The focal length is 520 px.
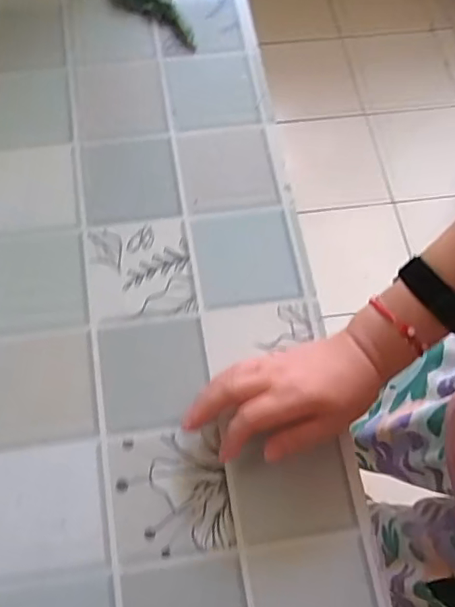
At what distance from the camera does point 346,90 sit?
1.860 m

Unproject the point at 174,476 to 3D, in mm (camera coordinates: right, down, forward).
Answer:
(-46, 142, 424)

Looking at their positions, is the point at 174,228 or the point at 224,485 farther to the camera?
the point at 174,228

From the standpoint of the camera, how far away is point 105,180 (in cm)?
51.0

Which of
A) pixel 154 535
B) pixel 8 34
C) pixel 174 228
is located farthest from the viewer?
pixel 8 34

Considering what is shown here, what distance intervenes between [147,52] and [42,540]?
50.5 centimetres

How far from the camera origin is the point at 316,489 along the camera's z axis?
432 mm

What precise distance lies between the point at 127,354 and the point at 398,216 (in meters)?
1.222

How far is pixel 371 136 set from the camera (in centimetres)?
159.4

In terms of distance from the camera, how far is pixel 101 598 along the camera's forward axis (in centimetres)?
38.8

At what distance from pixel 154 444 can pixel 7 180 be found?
29.8cm

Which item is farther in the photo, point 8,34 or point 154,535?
point 8,34

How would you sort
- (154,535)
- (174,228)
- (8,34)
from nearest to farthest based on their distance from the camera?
1. (154,535)
2. (174,228)
3. (8,34)

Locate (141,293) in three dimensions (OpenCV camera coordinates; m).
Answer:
(-0.082, -0.009, 0.475)

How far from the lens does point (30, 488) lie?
0.407m

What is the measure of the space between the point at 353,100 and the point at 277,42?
0.363 meters

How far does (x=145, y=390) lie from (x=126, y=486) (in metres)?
0.080

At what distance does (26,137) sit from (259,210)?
25.2cm

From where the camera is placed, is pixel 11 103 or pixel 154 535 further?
pixel 11 103

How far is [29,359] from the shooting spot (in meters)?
0.443

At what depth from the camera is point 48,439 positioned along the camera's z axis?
0.420m

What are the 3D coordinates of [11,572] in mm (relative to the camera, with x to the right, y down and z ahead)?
(-167, 207, 382)

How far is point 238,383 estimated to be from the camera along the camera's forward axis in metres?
0.401
